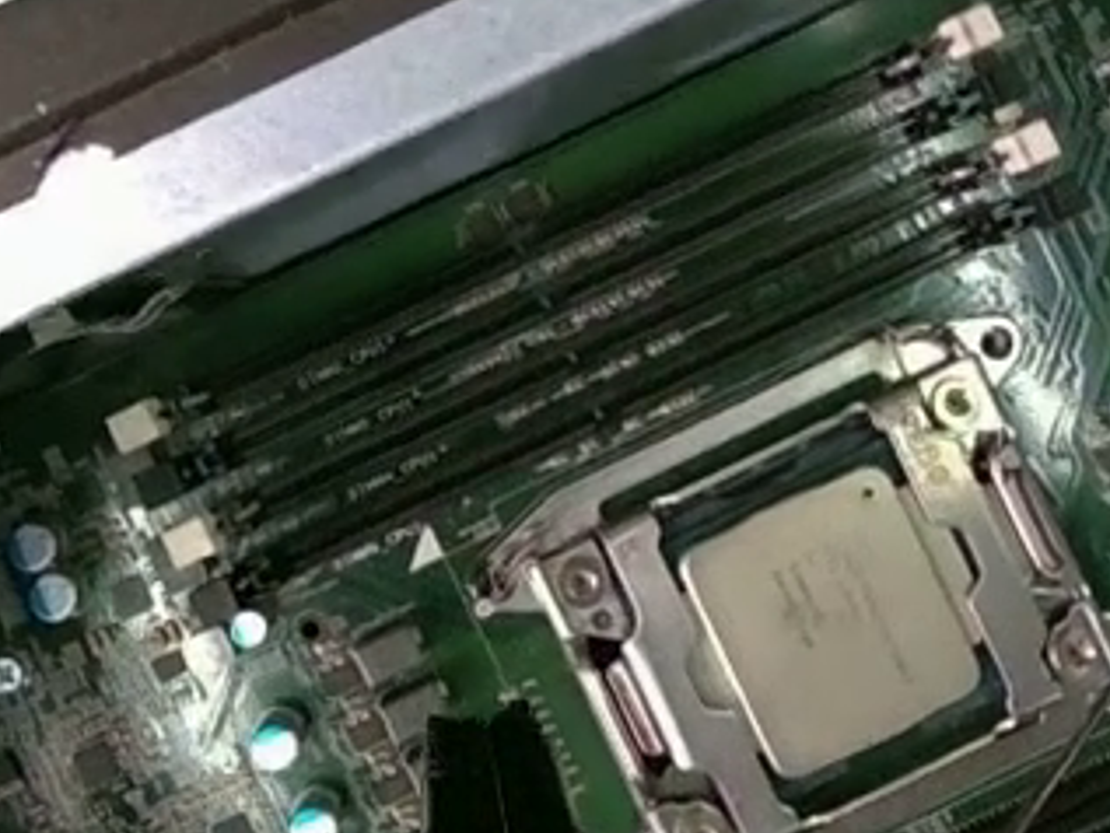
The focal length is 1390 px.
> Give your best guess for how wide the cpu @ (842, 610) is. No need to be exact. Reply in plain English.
The span of the cpu @ (842, 610) from edge to edge is 4 cm.
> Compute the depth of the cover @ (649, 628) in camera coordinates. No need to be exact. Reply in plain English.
The cover @ (649, 628) lies at roughly 23 cm from the camera.
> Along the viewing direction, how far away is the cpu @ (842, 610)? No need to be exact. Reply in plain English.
Along the camera's viewing axis, the cpu @ (842, 610) is 23 cm out.
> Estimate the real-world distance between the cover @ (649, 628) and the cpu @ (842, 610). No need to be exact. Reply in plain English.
As the crow flies, the cover @ (649, 628) to the cpu @ (842, 610) is 3 cm.
